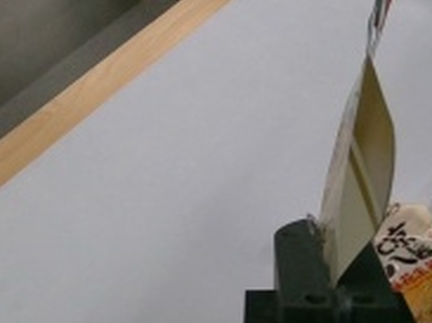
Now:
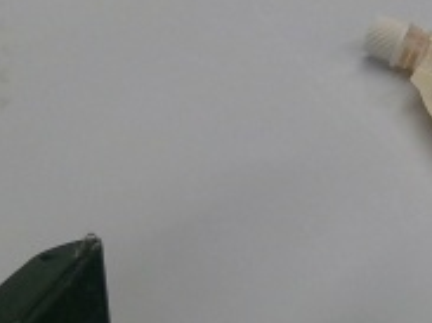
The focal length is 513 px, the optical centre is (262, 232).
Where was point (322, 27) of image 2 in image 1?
[244, 234]
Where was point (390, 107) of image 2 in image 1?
hidden
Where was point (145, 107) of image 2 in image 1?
out of view
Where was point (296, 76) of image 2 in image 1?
[240, 287]
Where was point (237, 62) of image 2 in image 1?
[196, 287]
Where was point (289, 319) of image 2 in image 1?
out of view
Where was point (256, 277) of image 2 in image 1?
out of view
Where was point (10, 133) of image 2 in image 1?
out of view
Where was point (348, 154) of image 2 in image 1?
out of view
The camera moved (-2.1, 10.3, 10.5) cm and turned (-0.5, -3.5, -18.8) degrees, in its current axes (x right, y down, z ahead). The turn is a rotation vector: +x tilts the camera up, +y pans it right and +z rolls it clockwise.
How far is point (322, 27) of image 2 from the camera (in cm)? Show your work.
In image 1: (244, 234)
Lens distortion: small
Without the rotation = (244, 234) rotated by (0.5, 3.5, 18.8) degrees = (276, 229)
Disparity in y = 229 − 27 = 202 px
Pixels from centre = 229 − 232 = -3 px
Depth = (focal length × move down − pixels from centre × move ahead) ÷ disparity = (513 × 10.3 − (-3) × 10.5) ÷ 202 = (5283.9 − (-31.5)) ÷ 202 = 5315.4 ÷ 202 = 26.3 cm
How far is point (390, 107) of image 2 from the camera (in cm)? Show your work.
In image 1: hidden, so can't triangulate
Depth by eye ≈ 22.1 cm
